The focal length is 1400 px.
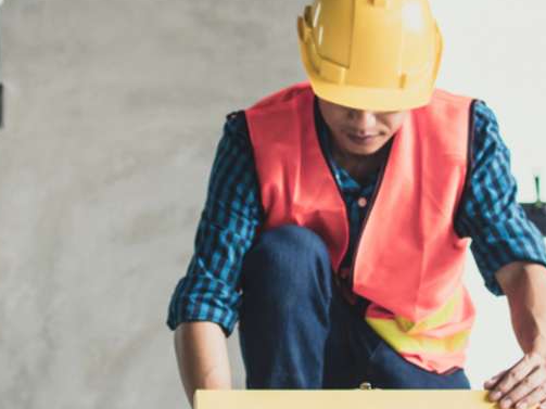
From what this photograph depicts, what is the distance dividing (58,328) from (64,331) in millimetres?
22

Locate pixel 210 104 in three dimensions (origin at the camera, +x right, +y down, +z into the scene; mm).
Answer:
(-191, -302, 4232)

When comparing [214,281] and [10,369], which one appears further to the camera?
[10,369]

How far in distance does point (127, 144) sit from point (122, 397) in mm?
757

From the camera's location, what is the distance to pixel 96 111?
4224 mm

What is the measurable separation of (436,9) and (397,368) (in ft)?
7.44

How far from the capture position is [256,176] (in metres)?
2.24

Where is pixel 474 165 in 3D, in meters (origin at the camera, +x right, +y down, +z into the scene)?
(0.33, -0.06, 2.26)

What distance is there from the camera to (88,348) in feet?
13.6

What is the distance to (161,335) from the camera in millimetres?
4157

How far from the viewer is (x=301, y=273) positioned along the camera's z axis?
213 centimetres

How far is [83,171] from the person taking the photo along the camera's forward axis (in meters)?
4.21

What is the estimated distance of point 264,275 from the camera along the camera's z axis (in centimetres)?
213

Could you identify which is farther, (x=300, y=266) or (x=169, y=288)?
(x=169, y=288)

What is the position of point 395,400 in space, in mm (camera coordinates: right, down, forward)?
(163, 261, 1848)

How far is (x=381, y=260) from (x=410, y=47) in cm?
36

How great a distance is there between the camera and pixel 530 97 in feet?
14.3

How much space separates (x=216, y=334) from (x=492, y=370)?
227 centimetres

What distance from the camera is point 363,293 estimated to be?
2288mm

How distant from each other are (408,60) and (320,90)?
5.7 inches

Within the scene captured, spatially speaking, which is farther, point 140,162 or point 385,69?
point 140,162
